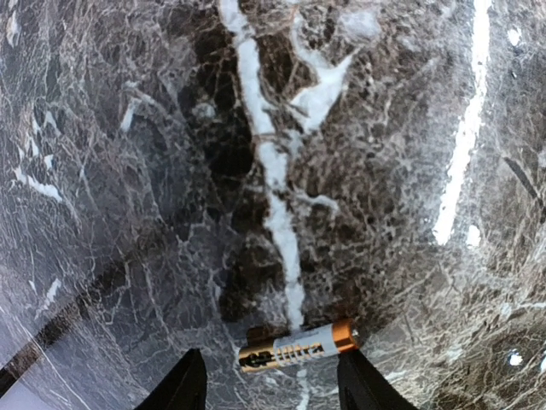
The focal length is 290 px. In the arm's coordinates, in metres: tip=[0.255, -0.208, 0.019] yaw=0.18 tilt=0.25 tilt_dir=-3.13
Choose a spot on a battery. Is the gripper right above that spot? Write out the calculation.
Battery: at (333, 339)
Spot straight below the gripper: (272, 361)
Offset right in the image ≈ 0.019 m
Offset up in the image ≈ 0.016 m
Image right, in the arm's axes = (cos(yaw), sin(yaw)) = (cos(0.18), sin(0.18)) = (0.984, 0.179)
Image up, in the arm's axes = (-sin(yaw), cos(yaw)) = (-0.179, 0.984)
Move = offset right · image right + offset up · image up = 0.019 · (0.984, 0.179) + 0.016 · (-0.179, 0.984) = (0.016, 0.019) m
New position = tip + move = (0.255, -0.208) + (0.016, 0.019) = (0.271, -0.189) m
Length of the move = √(0.016² + 0.019²) = 0.025 m
Lined up (within 0.02 m)? 0.025 ≥ 0.02, so no
